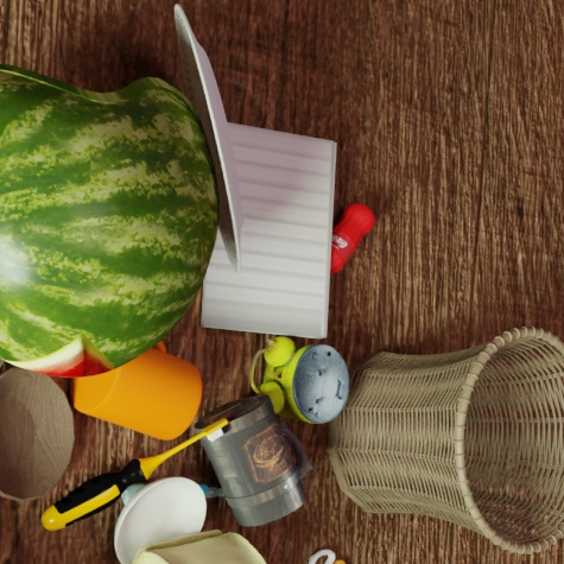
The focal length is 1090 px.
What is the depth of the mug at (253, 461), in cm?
108.4
